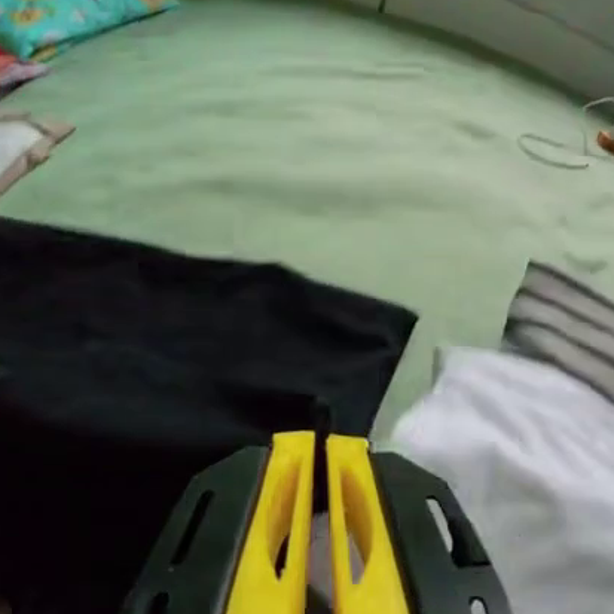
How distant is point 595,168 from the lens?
0.756 m

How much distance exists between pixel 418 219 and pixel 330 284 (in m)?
0.171

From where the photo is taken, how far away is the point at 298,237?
45.3cm

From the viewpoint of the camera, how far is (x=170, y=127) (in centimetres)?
60.0

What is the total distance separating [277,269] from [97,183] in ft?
0.933

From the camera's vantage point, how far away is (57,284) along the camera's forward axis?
0.395 meters

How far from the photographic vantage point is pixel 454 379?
0.238m

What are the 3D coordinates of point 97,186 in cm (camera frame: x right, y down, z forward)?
(-26.0, -16.6, 49.9)

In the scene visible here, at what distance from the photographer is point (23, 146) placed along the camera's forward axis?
0.538 meters

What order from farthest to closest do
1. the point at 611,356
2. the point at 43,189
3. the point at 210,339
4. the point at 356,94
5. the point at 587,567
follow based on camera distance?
the point at 356,94, the point at 43,189, the point at 210,339, the point at 611,356, the point at 587,567

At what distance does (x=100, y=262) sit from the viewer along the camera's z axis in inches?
16.33

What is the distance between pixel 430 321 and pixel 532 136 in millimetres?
650

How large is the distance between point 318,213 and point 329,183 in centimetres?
6.5

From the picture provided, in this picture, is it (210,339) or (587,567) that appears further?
(210,339)

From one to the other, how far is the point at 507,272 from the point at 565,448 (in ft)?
1.008

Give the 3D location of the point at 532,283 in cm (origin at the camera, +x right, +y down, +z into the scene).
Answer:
(18.9, -3.0, 32.9)

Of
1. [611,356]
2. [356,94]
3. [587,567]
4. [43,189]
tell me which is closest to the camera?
[587,567]

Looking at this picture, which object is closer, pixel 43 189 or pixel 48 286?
pixel 48 286

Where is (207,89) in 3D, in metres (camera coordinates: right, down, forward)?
(-0.171, -0.388, 0.698)

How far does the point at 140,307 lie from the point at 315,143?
0.357 meters

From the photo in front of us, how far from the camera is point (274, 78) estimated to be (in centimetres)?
76.0

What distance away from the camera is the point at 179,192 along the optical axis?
1.616 ft

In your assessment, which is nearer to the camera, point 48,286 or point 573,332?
point 573,332
